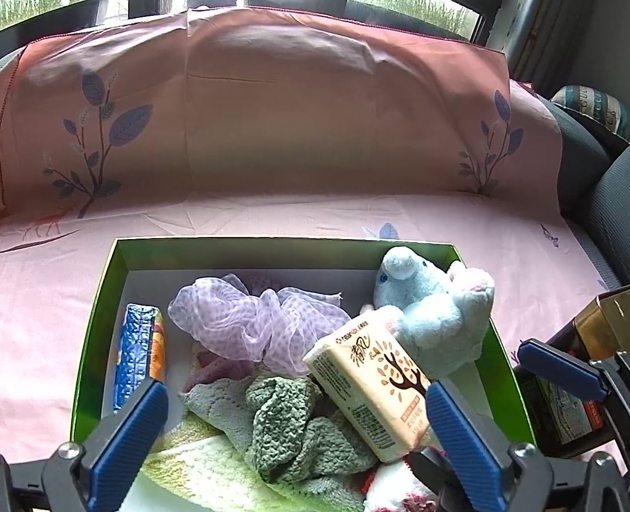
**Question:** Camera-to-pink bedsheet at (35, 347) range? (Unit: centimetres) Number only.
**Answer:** 18.7

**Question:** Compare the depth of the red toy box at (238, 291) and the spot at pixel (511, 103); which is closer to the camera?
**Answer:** not found

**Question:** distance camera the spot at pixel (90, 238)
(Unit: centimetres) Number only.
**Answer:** 27.8

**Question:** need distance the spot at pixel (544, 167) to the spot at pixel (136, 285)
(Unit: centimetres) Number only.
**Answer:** 71.0

